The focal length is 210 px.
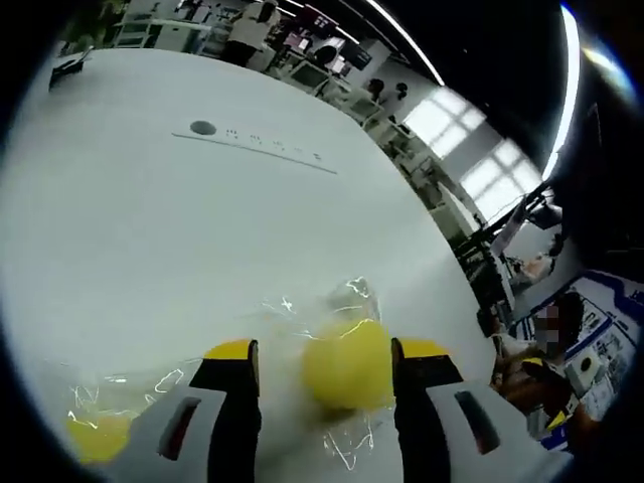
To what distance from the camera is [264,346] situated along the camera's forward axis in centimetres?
14.0

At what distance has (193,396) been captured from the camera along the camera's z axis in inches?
1.91

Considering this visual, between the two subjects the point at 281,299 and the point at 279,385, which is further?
the point at 281,299

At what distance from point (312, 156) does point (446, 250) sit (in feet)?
1.551

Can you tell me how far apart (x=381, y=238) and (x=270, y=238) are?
7.99 inches

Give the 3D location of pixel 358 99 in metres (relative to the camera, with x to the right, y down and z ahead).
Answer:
(0.417, -1.799, 2.245)

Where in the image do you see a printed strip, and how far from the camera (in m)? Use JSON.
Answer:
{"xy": [203, 128], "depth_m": 0.236}

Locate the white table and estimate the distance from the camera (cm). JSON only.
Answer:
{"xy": [201, 231], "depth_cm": 16.1}

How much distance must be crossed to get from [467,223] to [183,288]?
2.040 m

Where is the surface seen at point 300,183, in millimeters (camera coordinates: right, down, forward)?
(-36, -82, 294)

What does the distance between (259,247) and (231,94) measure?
39.0 cm

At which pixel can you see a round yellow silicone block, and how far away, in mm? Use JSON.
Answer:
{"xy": [348, 364], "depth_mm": 127}

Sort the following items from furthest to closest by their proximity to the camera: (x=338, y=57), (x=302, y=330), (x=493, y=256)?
1. (x=338, y=57)
2. (x=493, y=256)
3. (x=302, y=330)

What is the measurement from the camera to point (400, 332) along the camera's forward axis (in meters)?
0.239

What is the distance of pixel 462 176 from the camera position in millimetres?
3824

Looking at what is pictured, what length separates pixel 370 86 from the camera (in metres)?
2.156

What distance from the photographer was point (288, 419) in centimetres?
11.3

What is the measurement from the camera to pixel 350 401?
11.4 centimetres

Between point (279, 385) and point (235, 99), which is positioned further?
point (235, 99)

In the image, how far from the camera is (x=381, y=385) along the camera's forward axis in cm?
13.0
